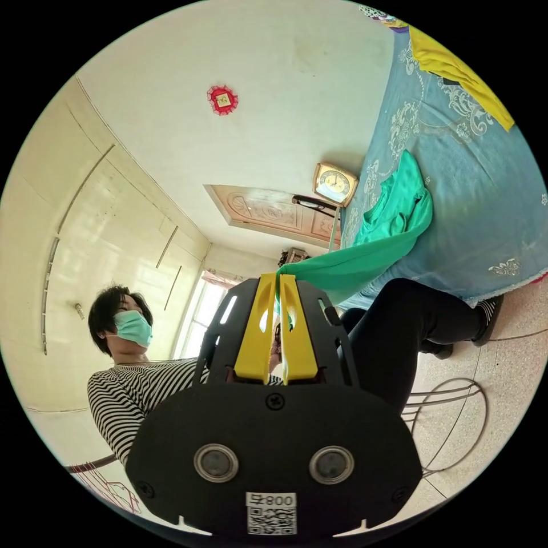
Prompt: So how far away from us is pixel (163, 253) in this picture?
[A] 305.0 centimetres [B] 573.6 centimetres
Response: A

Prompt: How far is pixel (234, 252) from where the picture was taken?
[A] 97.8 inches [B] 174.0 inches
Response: B

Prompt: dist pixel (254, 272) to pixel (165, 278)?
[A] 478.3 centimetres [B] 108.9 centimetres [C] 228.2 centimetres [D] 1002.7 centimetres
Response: C

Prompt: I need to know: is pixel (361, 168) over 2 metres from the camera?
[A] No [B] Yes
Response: A

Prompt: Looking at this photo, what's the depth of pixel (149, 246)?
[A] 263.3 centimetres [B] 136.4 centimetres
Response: A

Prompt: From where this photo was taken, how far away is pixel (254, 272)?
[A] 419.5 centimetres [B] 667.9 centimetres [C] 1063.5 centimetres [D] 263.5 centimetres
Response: A

